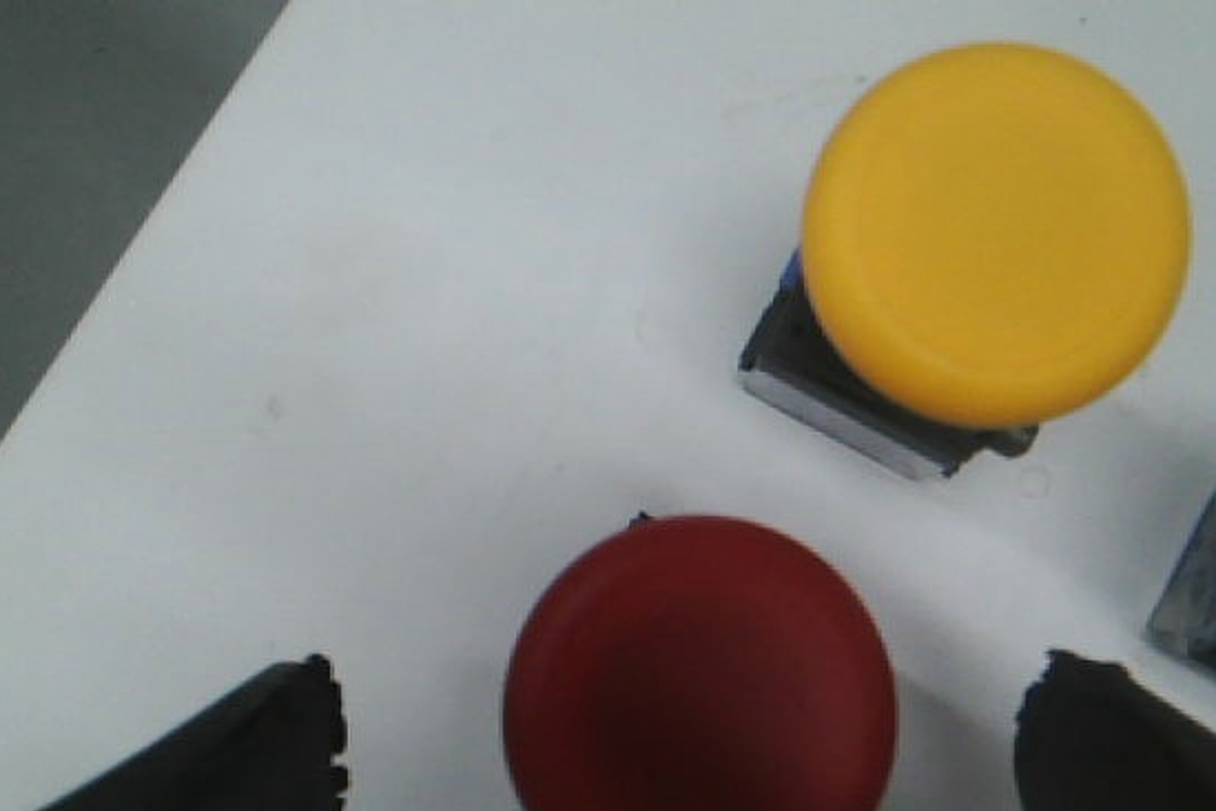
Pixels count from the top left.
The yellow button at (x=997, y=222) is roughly 38 mm across.
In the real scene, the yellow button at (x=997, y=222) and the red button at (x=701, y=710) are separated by 56 mm, point to point.
